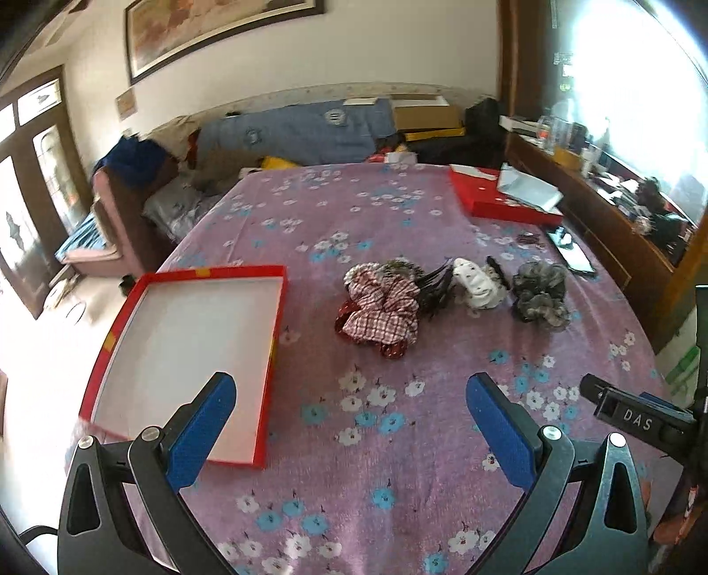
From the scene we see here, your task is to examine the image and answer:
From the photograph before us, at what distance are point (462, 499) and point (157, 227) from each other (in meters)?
2.01

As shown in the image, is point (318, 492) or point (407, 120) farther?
point (407, 120)

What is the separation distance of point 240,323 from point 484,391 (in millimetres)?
304

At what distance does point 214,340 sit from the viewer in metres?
0.30

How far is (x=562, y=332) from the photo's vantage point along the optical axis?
0.966 ft

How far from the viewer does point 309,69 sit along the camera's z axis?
1381 millimetres

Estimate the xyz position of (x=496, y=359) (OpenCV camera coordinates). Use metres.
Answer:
(0.167, 0.074, 0.279)

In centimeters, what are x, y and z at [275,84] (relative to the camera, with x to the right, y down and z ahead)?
(-55.9, -152.6, 147.2)

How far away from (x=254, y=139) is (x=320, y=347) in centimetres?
175.9

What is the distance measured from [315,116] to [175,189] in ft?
3.42

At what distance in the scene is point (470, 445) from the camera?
0.702 feet

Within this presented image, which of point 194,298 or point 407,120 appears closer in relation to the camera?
point 194,298

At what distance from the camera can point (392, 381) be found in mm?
272

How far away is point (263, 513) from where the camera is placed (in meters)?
0.17

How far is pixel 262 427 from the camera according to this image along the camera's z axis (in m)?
0.22

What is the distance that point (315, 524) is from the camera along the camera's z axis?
0.556 feet

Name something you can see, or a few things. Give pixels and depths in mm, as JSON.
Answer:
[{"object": "white dotted scrunchie", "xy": [476, 288], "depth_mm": 306}, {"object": "grey scrunchie", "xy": [540, 294], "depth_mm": 283}, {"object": "empty red tray", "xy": [270, 354], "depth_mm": 267}, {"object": "plaid scrunchie", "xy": [383, 312], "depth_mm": 269}]

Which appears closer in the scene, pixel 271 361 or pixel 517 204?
pixel 271 361
